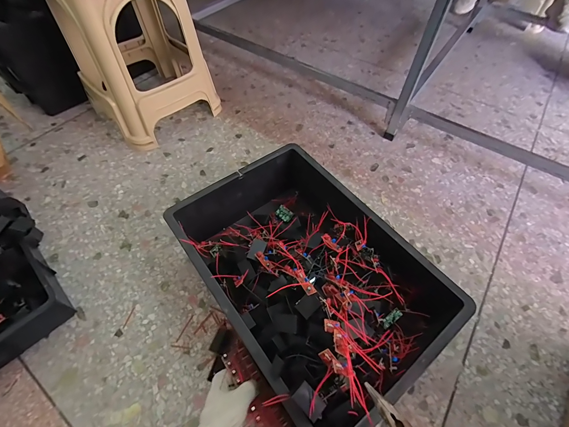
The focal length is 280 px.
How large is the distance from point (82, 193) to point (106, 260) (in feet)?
0.863

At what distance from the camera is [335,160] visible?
92.9 centimetres

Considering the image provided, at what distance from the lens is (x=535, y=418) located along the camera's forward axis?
54.2 centimetres

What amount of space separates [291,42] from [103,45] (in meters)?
0.933

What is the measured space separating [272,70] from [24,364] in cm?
125.0

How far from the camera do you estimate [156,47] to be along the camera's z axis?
3.542ft

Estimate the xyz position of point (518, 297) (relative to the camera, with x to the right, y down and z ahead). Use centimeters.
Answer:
(56.1, 20.0, 67.6)

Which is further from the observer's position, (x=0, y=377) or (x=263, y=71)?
(x=263, y=71)

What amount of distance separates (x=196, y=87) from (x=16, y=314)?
76.0 cm

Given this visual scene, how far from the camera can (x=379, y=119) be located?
1036mm

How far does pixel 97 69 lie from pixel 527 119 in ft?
4.763

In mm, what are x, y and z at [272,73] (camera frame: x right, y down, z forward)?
(-50, -613, 1233)

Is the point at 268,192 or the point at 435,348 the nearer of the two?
the point at 435,348

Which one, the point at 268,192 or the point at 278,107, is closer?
the point at 268,192

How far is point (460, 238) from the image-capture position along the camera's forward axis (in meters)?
0.767

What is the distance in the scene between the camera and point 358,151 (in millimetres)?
955

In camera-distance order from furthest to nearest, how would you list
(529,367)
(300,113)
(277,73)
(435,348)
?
1. (277,73)
2. (300,113)
3. (529,367)
4. (435,348)

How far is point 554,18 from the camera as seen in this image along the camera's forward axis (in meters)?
1.257

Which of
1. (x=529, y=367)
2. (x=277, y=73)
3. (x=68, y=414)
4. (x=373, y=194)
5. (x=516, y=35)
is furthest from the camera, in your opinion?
(x=516, y=35)

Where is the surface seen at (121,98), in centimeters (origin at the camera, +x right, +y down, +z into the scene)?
(-47.8, -33.6, 82.6)

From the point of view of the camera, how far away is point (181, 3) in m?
0.785

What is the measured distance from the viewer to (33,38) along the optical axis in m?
0.898

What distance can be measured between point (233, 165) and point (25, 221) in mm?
536
